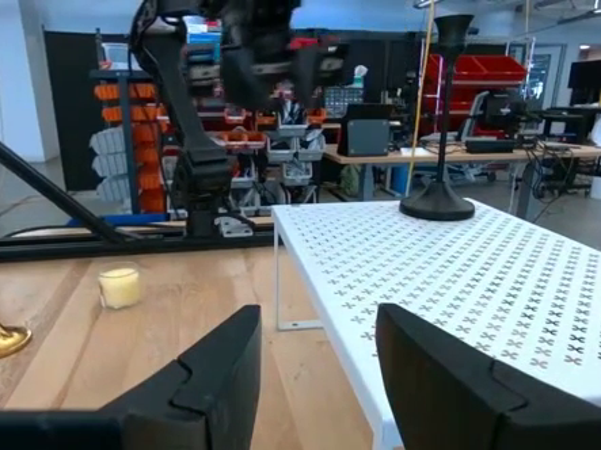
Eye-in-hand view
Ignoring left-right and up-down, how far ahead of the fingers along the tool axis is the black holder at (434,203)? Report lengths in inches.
11.3 in ahead.
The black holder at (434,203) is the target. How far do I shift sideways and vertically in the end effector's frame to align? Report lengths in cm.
Move 13.2 cm to the right and 4.7 cm down.
